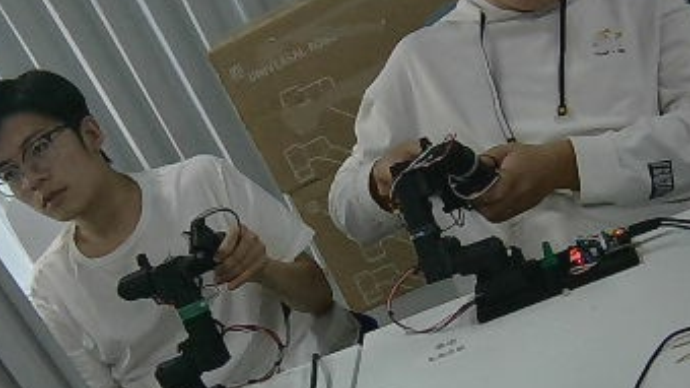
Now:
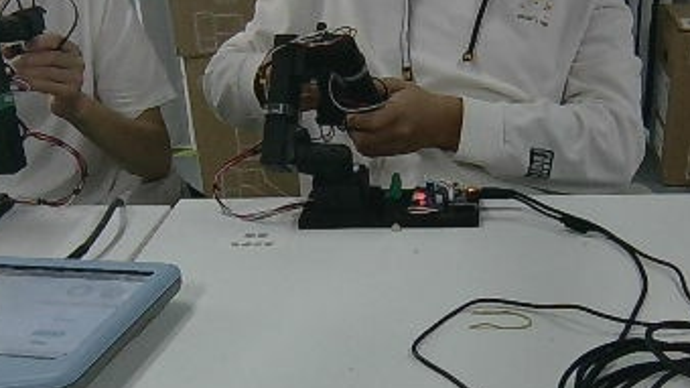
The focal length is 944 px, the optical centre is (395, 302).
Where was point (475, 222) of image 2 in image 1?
[635, 260]
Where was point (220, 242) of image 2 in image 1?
[417, 362]
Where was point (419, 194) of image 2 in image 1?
[574, 254]
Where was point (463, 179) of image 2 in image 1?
[606, 224]
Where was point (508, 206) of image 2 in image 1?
[658, 234]
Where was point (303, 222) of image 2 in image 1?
[481, 317]
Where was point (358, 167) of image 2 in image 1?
[511, 251]
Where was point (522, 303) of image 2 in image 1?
out of view
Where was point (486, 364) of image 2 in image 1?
out of view
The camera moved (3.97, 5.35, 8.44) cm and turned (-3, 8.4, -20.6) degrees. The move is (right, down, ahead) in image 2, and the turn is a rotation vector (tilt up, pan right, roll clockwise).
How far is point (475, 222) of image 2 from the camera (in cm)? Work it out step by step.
Match in image 1: (635, 260)
Lens distortion: small
Without the rotation = (635, 260) rotated by (3, -8.4, 20.6) degrees = (503, 274)
Disparity in y = 274 − 222 = 52 px
Pixels from centre = 274 − 302 = -28 px
Depth = (focal length × move down − pixels from centre × move ahead) / disparity = (944 × 5.35 − (-28) × 8.44) / 52 = (5050.4 − (-236.32)) / 52 = 5286.72 / 52 = 101.7 cm
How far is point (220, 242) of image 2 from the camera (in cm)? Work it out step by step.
Match in image 1: (417, 362)
Lens distortion: small
Without the rotation = (417, 362) rotated by (3, -8.4, 20.6) degrees = (267, 293)
Disparity in y = 293 − 242 = 51 px
Pixels from centre = 293 − 302 = -9 px
Depth = (focal length × move down − pixels from centre × move ahead) / disparity = (944 × 5.35 − (-9) × 8.44) / 51 = (5050.4 − (-75.96)) / 51 = 5126.36 / 51 = 100.5 cm
